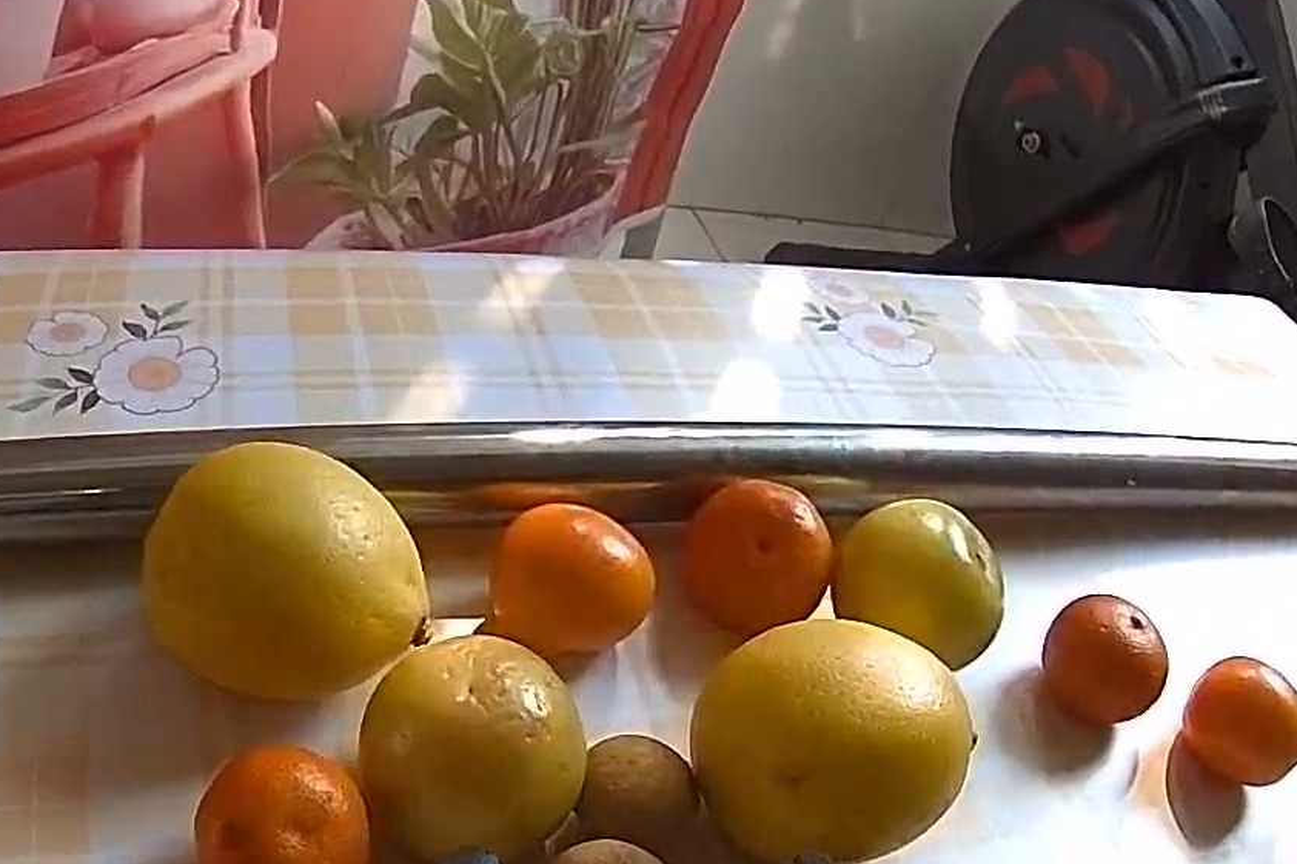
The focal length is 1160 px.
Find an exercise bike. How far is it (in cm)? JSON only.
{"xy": [1131, 120], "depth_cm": 109.3}
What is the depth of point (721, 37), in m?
0.950
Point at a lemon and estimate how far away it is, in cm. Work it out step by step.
Pixel: (284, 579)
Opposite edges: (284, 442), (284, 699)
Apparent size = 699 - 442 = 257 px
Actual size: about 5.4 cm
Depth = focal length * actual size / apparent size = 1160 * 5.4 / 257 = 24.4 cm
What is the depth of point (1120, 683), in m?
0.297
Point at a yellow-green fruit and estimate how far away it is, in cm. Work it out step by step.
Pixel: (917, 572)
Opposite edges: (845, 538), (1003, 611)
Apparent size = sqrt((1003 - 845)^2 + (611 - 538)^2) = 174 px
Actual size: about 4.5 cm
Depth = focal length * actual size / apparent size = 1160 * 4.5 / 174 = 30.0 cm
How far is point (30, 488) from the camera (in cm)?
24.9
